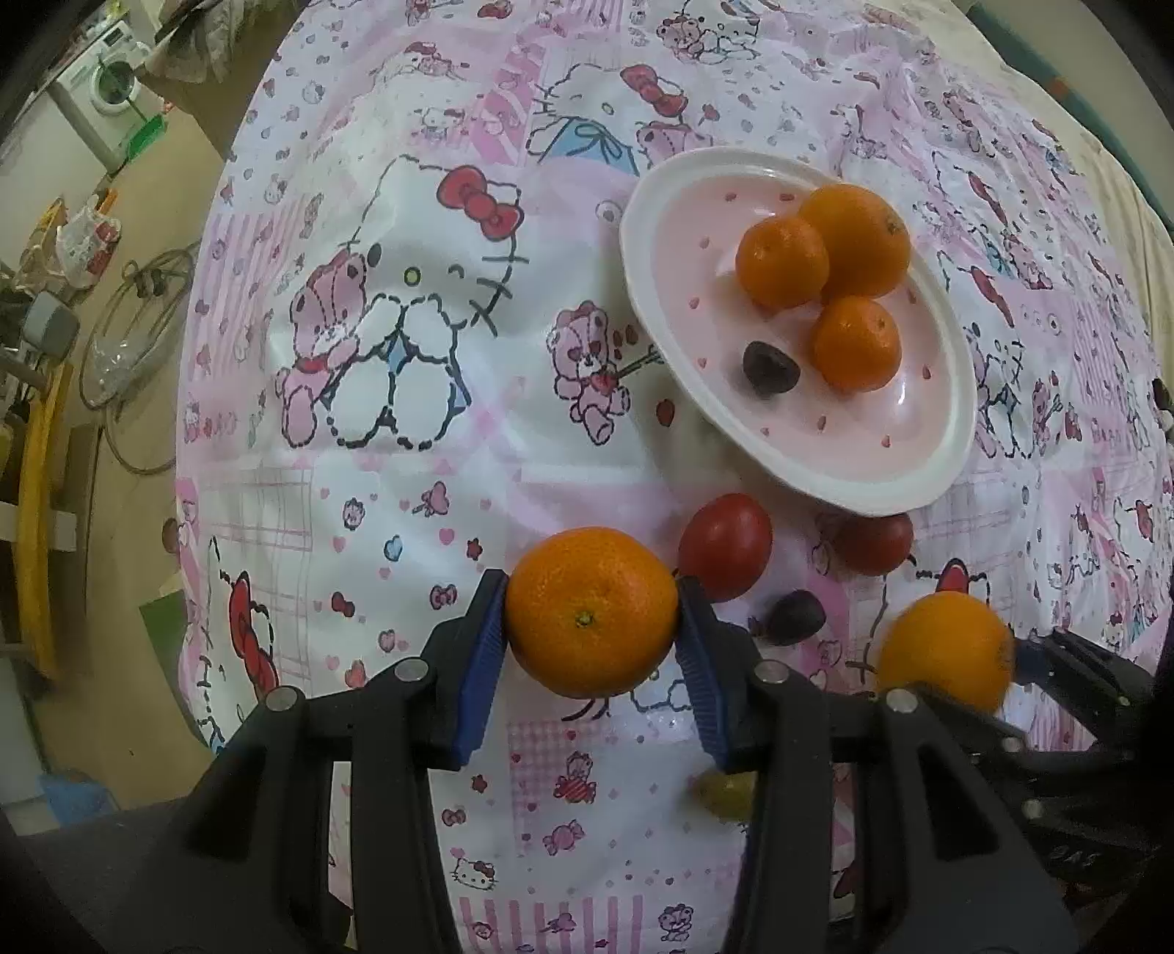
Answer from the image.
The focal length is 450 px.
If a robot cleared objects in order of distance from the camera, farthest first, would the mandarin at pixel 588,597 be cleared before the red tomato at pixel 727,538?
a: no
b: yes

a

If an editor dragged the two together until they overlapped, respecting occlusion by depth, which of the red tomato at pixel 727,538 or the mandarin at pixel 588,597 would get covered?
a: the mandarin
b: the red tomato

b

